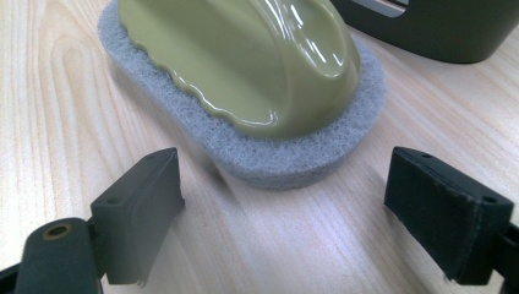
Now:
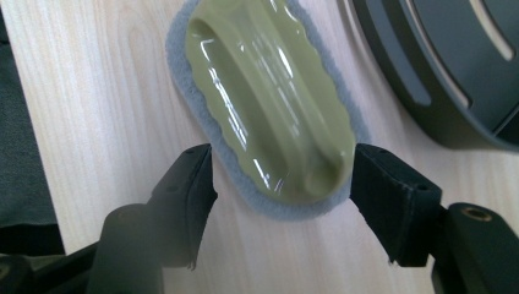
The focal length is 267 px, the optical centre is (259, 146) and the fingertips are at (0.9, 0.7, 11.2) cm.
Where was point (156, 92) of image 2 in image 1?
[93, 97]
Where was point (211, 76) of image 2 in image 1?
[150, 23]
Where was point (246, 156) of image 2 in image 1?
[212, 87]
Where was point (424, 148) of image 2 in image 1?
[436, 71]
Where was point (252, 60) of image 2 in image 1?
out of view
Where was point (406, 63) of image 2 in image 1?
out of view
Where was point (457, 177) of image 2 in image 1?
[500, 89]
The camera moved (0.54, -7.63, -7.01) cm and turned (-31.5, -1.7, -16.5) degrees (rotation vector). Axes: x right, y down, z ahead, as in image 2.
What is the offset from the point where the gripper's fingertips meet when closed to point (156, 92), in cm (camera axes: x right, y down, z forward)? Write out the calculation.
Match in image 1: (93, 97)
Lens distortion: small
With the camera's turn undone = (93, 97) rotated by (31.5, 1.7, 16.5) degrees = (96, -160)
Shift in y = -160 - 92 = -252 px
Pixels from centre = -160 - 146 = -306 px
Depth = (focal length × move down - pixels from centre × move ahead) / shift = (267 × (-7.63) - (-306) × (-7.01)) / (-252) = (-2037.21 - 2145.06) / (-252) = -4182.27 / (-252) = 16.6 cm
Right of the camera = (x - centre x) × depth / focal length = (156 - 259) × 16.6 / 267 = -6.4 cm
Down from the camera = (y - centre y) × depth / focal length = (92 - 146) × 16.6 / 267 = -3.4 cm
From the fingertips = (right, down, depth) - fingertips = (-6.4, -3.4, 16.6) - (0.9, 0.7, 11.2) = (-7.3, -4.1, 5.4) cm
If I closed now, would that point be between the fingertips? no
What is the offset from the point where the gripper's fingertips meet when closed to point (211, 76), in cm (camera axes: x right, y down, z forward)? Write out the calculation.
Match in image 1: (150, 23)
Lens distortion: small
With the camera's turn undone = (150, 23) rotated by (31.5, 1.7, 16.5) degrees = (184, -303)
Shift in y = -303 - 76 = -379 px
Pixels from centre = -303 - 146 = -449 px
Depth = (focal length × move down - pixels from centre × move ahead) / shift = (267 × (-7.63) - (-449) × (-7.01)) / (-379) = (-2037.21 - 3147.49) / (-379) = -5184.7 / (-379) = 13.7 cm
Right of the camera = (x - centre x) × depth / focal length = (211 - 259) × 13.7 / 267 = -2.5 cm
Down from the camera = (y - centre y) × depth / focal length = (76 - 146) × 13.7 / 267 = -3.6 cm
From the fingertips = (right, down, depth) - fingertips = (-2.5, -3.6, 13.7) - (0.9, 0.7, 11.2) = (-3.4, -4.3, 2.5) cm
If I closed now, would that point be between the fingertips? no
